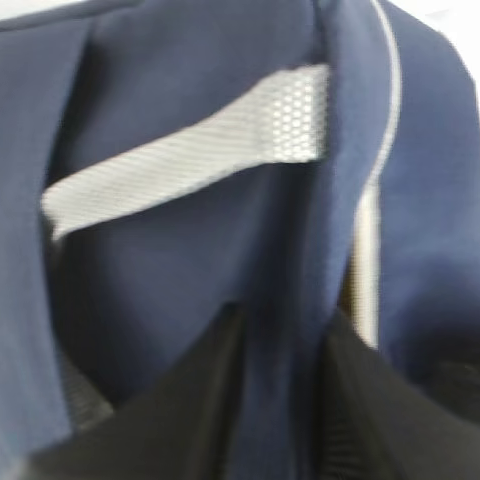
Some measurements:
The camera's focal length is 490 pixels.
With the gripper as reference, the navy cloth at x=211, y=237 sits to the left.
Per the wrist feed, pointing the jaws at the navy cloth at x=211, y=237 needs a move up.
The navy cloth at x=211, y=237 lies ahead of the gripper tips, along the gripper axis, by 0.7 inches.
